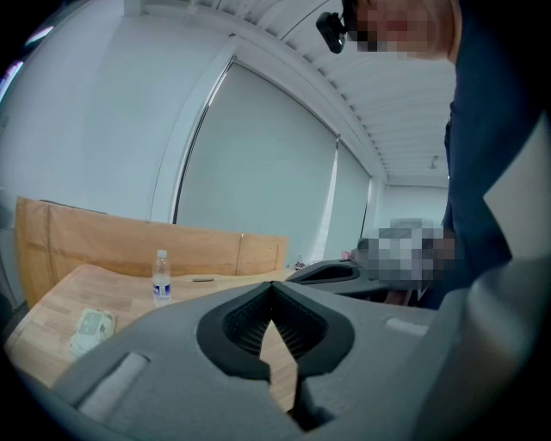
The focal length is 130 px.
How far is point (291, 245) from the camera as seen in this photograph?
56.56 inches

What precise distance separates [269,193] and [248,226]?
0.360 m

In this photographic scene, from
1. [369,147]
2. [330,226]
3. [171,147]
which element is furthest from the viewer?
[369,147]

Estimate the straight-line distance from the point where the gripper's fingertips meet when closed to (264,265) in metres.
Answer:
0.903

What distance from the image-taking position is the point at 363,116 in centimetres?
150.8

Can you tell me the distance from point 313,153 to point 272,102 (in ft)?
2.483

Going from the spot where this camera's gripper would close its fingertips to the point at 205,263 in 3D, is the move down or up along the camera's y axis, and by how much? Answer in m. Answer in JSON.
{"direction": "down", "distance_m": 0.208}

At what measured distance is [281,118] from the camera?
1.145 meters

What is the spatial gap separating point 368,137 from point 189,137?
8.968 ft

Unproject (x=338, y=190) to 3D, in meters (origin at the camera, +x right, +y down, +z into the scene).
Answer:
(0.989, -0.439, 1.888)

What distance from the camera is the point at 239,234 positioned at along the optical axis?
813 mm

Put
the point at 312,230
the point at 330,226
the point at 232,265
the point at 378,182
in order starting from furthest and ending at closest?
the point at 378,182, the point at 330,226, the point at 312,230, the point at 232,265

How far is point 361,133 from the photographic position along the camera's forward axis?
175.8 centimetres

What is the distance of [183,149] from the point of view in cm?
59.7

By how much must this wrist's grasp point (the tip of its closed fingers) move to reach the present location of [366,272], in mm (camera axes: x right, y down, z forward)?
(98, 10, 17)

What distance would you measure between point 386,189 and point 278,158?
3.724 meters

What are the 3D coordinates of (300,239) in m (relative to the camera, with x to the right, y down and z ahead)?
(0.290, 0.239, 1.504)

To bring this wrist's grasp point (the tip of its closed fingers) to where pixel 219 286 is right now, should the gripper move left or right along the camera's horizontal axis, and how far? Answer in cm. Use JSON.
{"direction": "left", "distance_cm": 30.0}

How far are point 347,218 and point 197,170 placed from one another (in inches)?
91.21

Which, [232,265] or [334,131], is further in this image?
[334,131]

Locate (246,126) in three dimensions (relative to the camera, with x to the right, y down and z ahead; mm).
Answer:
(-246, -794, 961)

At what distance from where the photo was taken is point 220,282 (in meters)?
0.643

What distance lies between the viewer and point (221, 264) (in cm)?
75.3

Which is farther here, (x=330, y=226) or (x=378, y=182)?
(x=378, y=182)

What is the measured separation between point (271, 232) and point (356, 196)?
2.073 metres

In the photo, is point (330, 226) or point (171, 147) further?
point (330, 226)

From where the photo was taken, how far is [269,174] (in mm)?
1154
